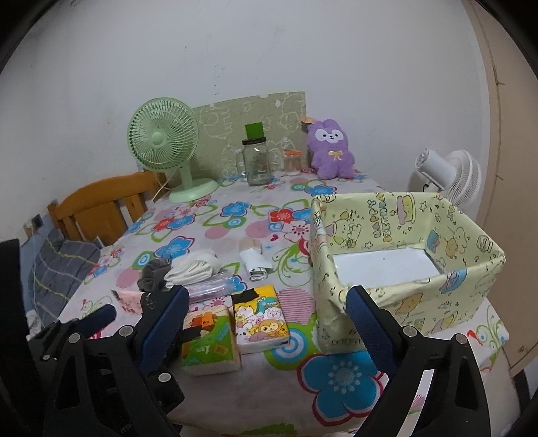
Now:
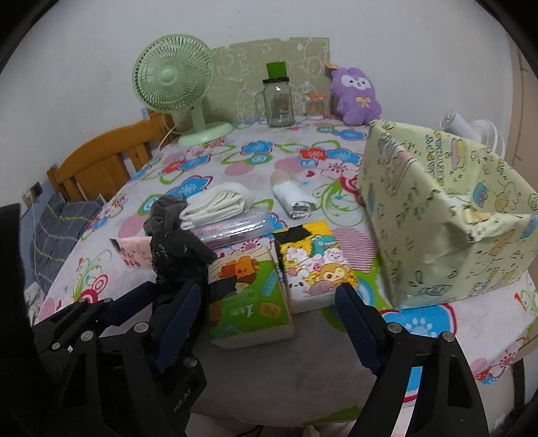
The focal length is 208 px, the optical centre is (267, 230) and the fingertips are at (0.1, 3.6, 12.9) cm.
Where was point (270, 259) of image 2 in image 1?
[227, 314]
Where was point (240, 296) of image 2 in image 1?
[202, 339]
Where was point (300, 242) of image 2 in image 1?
[249, 302]
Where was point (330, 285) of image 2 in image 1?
[265, 335]
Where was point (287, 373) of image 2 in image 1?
[233, 395]
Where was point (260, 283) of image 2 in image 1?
[216, 331]
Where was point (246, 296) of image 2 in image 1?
[206, 340]
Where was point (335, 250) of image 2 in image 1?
[274, 309]
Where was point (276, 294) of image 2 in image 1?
[226, 339]
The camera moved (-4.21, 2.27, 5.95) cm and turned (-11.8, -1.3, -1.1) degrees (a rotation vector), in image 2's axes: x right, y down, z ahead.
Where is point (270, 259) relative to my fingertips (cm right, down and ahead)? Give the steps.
Match in image 1: (227, 314)
Lens distortion: too large to triangulate
Estimated depth ≈ 15.9 cm
Right of the camera = (x − centre x) × depth / focal length = (270 − 267) × 15.9 / 208 = 0.2 cm
Down from the camera = (y − centre y) × depth / focal length = (259 − 230) × 15.9 / 208 = 2.2 cm
From the fingertips = (right, down, depth) − fingertips = (0.2, 2.2, 15.9) − (0.1, 3.6, 12.9) = (0.1, -1.4, 3.0) cm
Between the fingers? no
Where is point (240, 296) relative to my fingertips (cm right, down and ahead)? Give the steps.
Match in image 1: (202, 339)
Lens distortion: too large to triangulate
Estimated depth ≈ 13.6 cm
Right of the camera ≈ -1.9 cm
Down from the camera ≈ 4.5 cm
From the fingertips = (right, down, depth) − fingertips = (-1.9, 4.5, 13.6) − (0.1, 3.6, 12.9) = (-2.0, 0.9, 0.7) cm
Between the fingers? maybe
